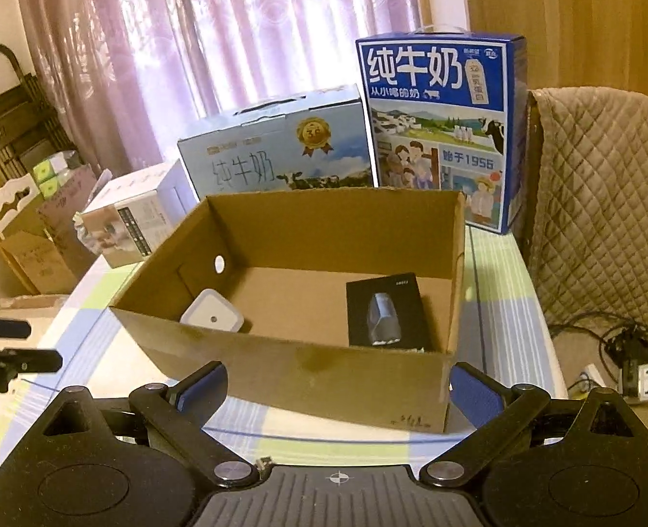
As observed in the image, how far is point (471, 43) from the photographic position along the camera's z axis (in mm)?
345

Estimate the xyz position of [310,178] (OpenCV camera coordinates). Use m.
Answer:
(-0.021, -0.123, 0.520)

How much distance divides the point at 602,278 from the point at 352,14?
1.161 meters

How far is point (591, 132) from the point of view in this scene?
0.442 metres

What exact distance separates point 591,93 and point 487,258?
339 mm

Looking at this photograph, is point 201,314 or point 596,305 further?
point 596,305

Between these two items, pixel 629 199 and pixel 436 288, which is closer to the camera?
pixel 436 288

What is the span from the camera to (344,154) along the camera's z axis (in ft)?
1.623

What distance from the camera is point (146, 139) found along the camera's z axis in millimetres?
1507

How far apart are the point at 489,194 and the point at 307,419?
1.212 feet

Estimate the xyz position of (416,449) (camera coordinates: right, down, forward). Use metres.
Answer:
(0.082, 0.165, 0.286)

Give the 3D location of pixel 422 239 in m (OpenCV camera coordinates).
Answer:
(0.114, -0.028, 0.410)

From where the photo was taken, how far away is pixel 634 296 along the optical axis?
1.880ft

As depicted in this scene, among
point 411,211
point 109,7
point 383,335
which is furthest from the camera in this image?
point 109,7

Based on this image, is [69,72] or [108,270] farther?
[69,72]

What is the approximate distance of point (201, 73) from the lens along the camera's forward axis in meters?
1.276

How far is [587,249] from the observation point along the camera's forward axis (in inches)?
21.53

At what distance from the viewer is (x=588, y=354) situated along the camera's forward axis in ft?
2.013

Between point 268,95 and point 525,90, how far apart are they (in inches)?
45.42

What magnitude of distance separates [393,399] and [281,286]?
0.265 m

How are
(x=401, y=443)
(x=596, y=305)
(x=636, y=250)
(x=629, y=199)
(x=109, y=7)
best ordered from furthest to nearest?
(x=109, y=7) > (x=596, y=305) > (x=636, y=250) > (x=629, y=199) > (x=401, y=443)

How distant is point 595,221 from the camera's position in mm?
507

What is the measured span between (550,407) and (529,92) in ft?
1.760
